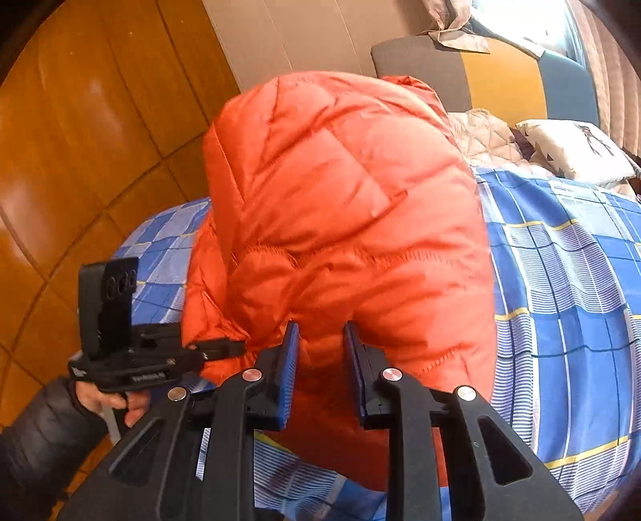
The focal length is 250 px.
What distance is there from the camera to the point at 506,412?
13.7 centimetres

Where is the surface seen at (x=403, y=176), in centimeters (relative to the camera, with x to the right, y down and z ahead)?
(4.7, -5.3, 13.0)

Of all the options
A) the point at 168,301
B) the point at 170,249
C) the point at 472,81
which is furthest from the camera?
the point at 472,81

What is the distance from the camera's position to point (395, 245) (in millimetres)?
128

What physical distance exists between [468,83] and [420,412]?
1.11 metres

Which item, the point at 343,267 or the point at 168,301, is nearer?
the point at 343,267

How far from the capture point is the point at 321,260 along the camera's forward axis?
5.55 inches

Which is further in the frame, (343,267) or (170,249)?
(170,249)

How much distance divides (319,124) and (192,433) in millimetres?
170

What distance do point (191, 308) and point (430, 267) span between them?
0.20m

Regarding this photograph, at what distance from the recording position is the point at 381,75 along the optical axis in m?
0.77

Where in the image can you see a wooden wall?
[80, 160]

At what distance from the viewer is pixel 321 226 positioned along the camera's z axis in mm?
129

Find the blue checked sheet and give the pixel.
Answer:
[561,281]

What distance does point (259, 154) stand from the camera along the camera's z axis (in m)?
0.14

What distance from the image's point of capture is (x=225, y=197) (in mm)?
159

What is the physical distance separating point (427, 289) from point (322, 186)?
78 mm

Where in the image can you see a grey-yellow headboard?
(501, 80)

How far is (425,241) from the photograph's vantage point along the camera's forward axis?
0.13 metres

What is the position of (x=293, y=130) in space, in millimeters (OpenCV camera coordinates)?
(-18, -86, 138)

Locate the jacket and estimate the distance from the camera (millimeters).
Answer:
[341, 209], 127 millimeters
